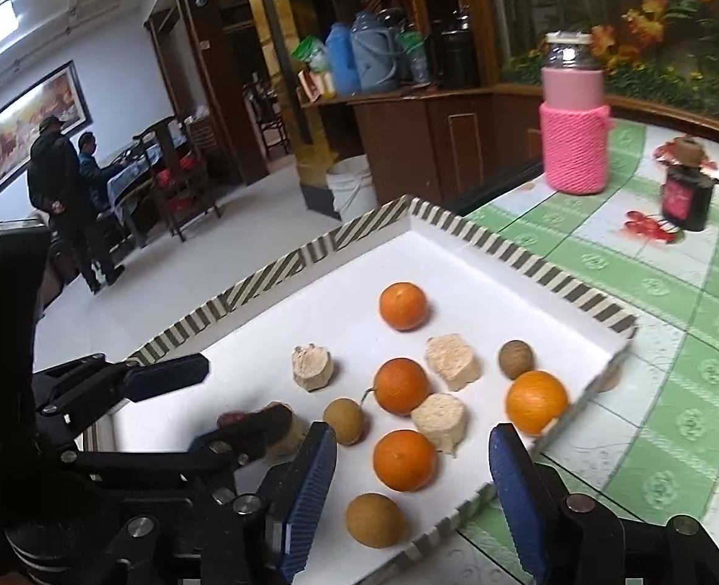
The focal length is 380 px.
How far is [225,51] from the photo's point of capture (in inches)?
113.63

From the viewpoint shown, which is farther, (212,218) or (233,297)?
(212,218)

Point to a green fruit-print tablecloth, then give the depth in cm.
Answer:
(677, 464), 12.8 cm

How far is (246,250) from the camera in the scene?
2268 millimetres

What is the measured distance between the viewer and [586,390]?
0.151 m

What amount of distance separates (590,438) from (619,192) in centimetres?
33.0

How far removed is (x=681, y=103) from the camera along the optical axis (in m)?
0.698

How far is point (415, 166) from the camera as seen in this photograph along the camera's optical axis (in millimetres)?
1466

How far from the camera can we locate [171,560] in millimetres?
57

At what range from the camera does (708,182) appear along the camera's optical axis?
24.1 cm

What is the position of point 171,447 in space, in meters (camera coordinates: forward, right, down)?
(0.223, -0.134, 0.101)

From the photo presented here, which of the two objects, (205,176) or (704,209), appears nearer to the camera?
(704,209)

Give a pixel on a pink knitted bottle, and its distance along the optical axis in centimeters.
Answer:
(576, 126), 31.5 centimeters

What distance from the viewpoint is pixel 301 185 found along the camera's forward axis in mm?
2406

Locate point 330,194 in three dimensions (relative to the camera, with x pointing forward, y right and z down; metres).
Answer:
(2.187, -0.180, -0.577)

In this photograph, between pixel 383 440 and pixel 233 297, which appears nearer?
pixel 383 440

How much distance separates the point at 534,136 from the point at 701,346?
1203mm

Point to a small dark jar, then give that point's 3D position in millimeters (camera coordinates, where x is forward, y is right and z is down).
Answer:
(686, 194), at (255, 308, -108)

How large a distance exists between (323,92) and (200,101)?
266.8cm

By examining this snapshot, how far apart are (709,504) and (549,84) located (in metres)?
0.390
